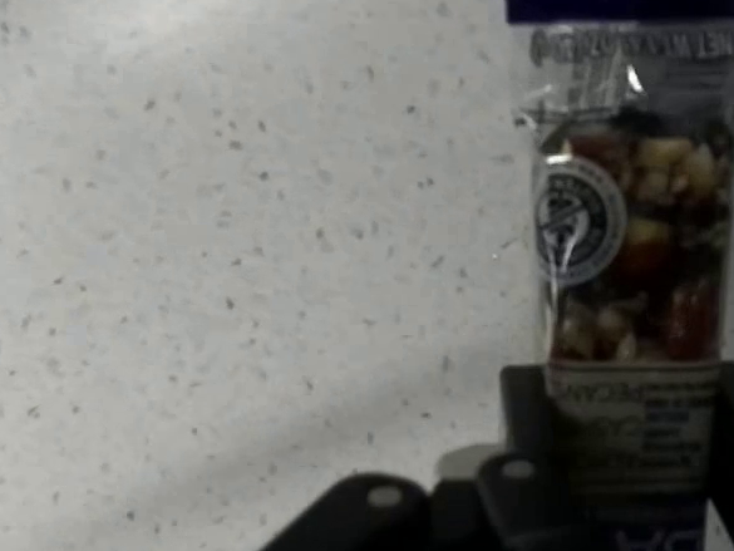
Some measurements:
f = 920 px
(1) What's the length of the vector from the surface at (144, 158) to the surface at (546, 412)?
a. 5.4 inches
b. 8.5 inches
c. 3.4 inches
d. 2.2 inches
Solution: a. 5.4 inches
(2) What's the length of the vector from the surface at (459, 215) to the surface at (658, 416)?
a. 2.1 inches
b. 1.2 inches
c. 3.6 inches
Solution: c. 3.6 inches
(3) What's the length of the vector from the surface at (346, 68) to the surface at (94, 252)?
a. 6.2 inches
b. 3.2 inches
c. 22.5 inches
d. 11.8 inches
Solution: b. 3.2 inches
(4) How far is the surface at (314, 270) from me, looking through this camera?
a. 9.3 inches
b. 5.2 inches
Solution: a. 9.3 inches
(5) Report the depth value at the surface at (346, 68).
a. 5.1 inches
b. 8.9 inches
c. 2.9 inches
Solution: b. 8.9 inches
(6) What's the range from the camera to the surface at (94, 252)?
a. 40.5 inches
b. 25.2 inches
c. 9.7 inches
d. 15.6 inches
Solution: c. 9.7 inches
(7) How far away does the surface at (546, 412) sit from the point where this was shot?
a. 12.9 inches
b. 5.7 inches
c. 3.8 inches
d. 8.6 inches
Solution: b. 5.7 inches
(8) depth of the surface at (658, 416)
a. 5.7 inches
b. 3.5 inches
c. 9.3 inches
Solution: a. 5.7 inches
